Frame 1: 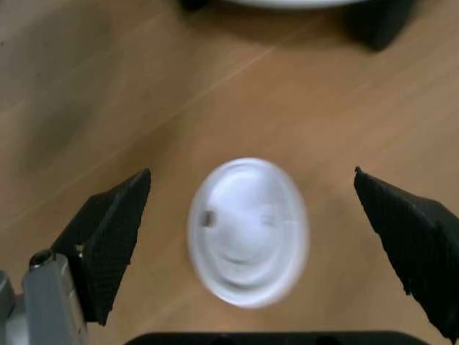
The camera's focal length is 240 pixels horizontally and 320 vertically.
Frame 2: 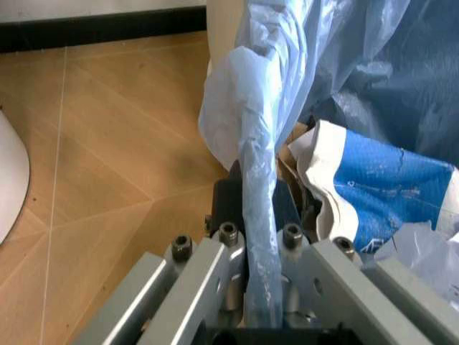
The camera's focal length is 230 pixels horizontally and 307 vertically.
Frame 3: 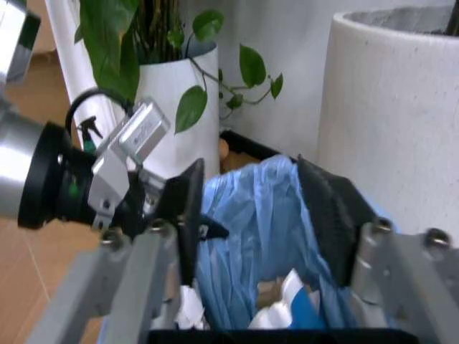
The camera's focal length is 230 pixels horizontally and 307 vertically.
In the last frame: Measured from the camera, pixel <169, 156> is 73.1 centimeters away.
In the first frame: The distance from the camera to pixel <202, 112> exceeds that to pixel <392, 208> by 16.3 centimeters.
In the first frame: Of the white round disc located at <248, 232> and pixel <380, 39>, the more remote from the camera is pixel <380, 39>.
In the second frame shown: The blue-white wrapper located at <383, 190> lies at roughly 17.4 centimeters from the camera.
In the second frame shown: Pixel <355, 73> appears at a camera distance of 18.3 centimeters.
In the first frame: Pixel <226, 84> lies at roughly 26.7 centimeters from the camera.
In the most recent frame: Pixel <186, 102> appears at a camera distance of 53.3 centimeters.
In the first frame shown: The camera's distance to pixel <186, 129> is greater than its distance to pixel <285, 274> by 6.5 centimeters.
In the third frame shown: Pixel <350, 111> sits 28.8 centimeters from the camera.
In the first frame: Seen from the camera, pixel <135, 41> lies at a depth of 31.2 centimeters.
